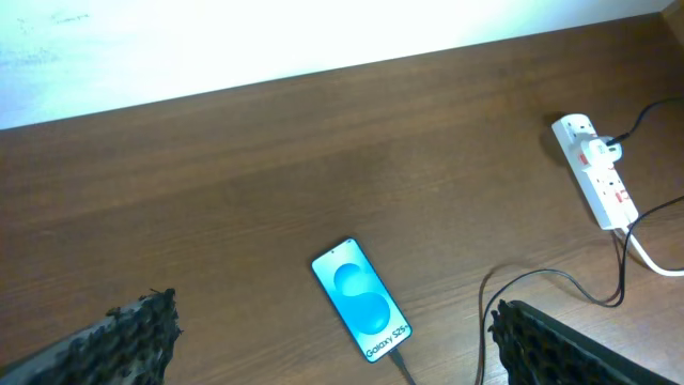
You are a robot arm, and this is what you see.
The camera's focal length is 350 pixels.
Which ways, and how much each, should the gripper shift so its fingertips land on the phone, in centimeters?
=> right by 4.6, down by 29.4, forward by 27.6
